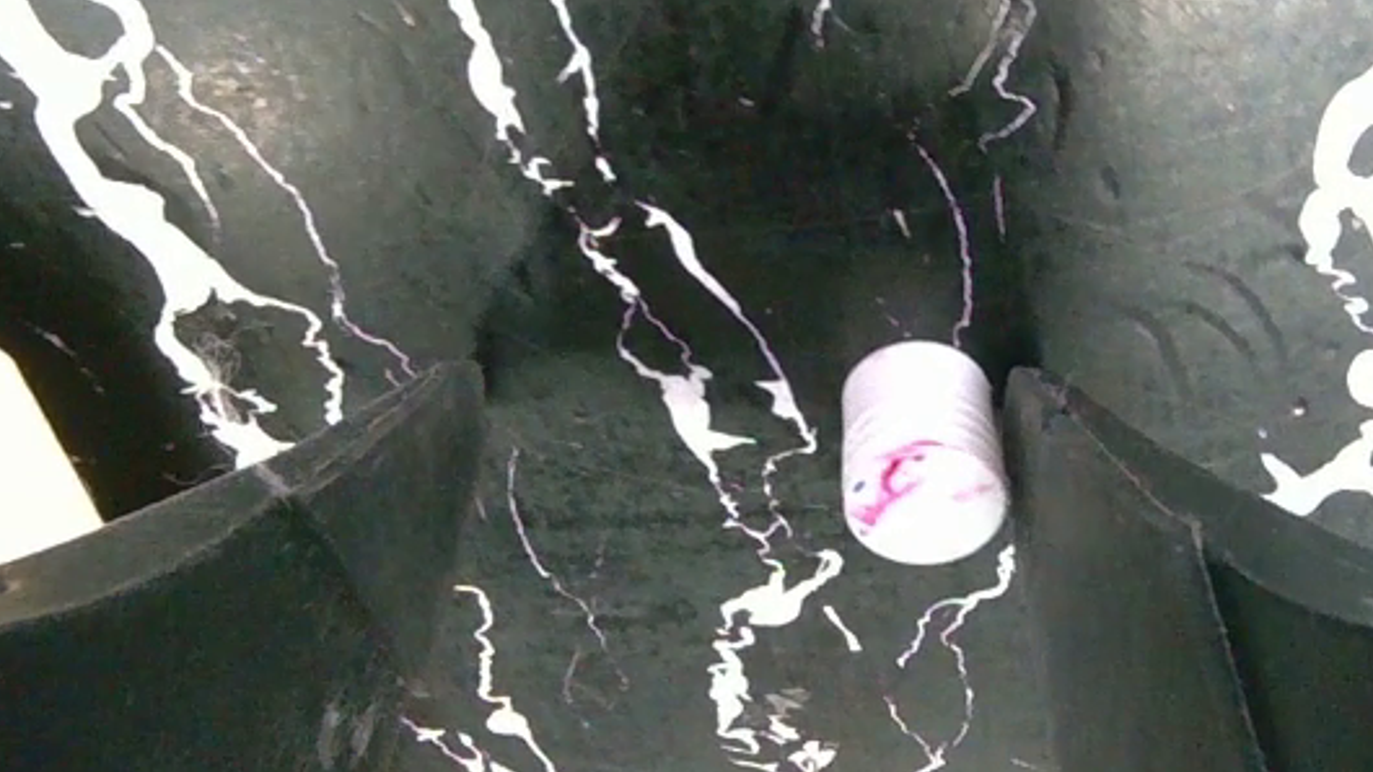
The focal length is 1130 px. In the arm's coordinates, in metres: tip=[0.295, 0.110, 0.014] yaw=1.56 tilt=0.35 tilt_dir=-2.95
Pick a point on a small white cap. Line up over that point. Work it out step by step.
Small white cap: pixel (926, 467)
Where the gripper would land: (738, 376)
Offset right in the picture ~ 0.024 m
Offset up in the picture ~ 0.001 m
Picture right, in the arm's axes = (cos(yaw), sin(yaw)) = (cos(1.56), sin(1.56)) = (0.011, 1.000)
Picture up, in the arm's axes = (-sin(yaw), cos(yaw)) = (-1.000, 0.011)
Move = offset right * picture right + offset up * picture up = 0.024 * (0.011, 1.000) + 0.001 * (-1.000, 0.011) = (-0.001, 0.024) m
New position = tip + move = (0.295, 0.110) + (-0.001, 0.024) = (0.294, 0.134) m
Length of the move = sqrt((-0.001)**2 + 0.024**2) = 0.024 m
Already lined up (within 0.02 m)? 0.024 >= 0.02, so no
